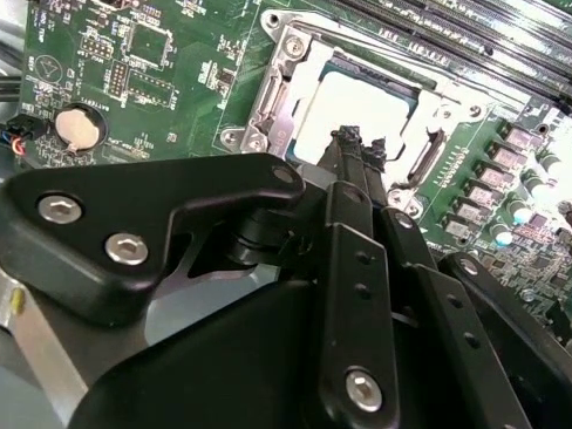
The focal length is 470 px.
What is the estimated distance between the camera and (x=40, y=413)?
159mm

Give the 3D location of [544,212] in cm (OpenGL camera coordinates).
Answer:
(12.5, 0.1, -21.8)

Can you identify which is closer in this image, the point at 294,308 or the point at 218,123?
the point at 294,308

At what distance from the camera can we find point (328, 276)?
0.083 meters

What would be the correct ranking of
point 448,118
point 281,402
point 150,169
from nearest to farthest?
1. point 281,402
2. point 150,169
3. point 448,118

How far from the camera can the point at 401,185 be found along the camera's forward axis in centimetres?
21.3

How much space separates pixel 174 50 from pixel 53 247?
0.491ft

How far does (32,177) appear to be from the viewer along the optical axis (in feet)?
0.250

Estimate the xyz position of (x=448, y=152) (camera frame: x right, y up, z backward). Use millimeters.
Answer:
(74, 28, -207)

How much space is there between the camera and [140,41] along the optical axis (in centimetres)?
19.7

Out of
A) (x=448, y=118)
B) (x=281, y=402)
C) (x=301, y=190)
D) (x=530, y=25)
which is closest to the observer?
(x=281, y=402)

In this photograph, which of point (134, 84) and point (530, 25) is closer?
point (530, 25)

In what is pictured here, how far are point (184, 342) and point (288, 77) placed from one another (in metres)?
0.147

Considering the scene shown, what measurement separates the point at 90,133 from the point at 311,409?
190 mm

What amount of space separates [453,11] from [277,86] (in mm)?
75

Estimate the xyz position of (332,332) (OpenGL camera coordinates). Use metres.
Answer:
(0.007, -0.017, -0.069)

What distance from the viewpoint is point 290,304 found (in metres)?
0.082

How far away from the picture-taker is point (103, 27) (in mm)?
195

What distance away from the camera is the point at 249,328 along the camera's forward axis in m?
0.074

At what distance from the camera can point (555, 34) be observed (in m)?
0.172

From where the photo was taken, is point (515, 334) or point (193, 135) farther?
point (193, 135)

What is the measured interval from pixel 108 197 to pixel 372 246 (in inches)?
2.04

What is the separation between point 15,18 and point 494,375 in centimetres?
23.7
